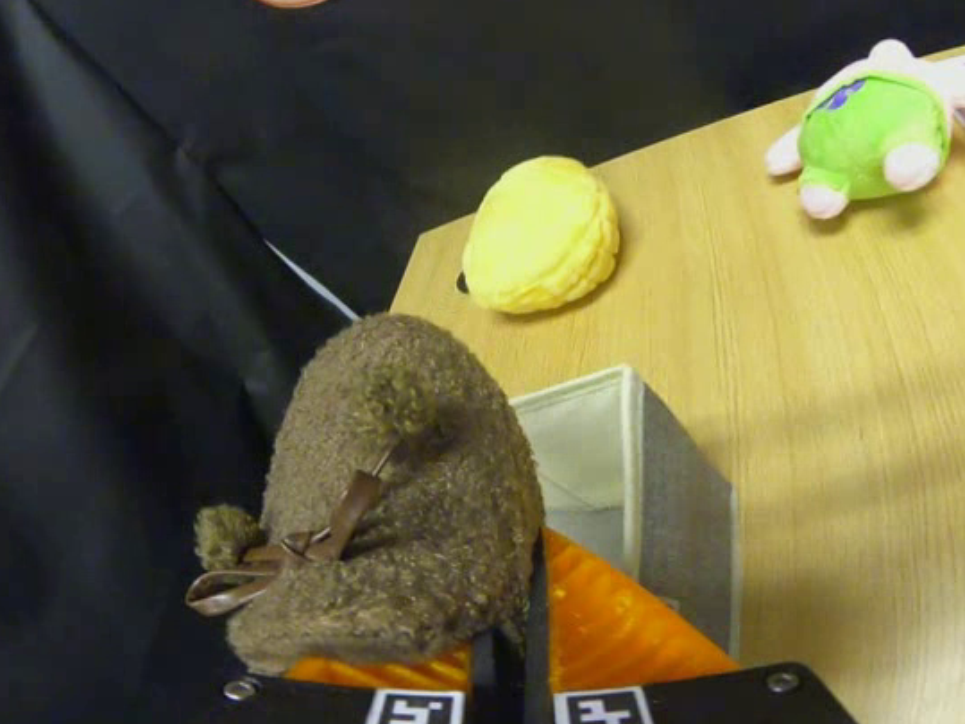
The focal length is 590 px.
Dragging the mouse pointer from the green plush toy near (865, 147) to the yellow plush toy near (539, 246) in this image, which way would it move, left or right?

Left.

A point one quarter of the way from the green plush toy near (865, 147) toward the yellow plush toy near (539, 246) lies on which side of the green plush toy near (865, 147), left or right?

Left.

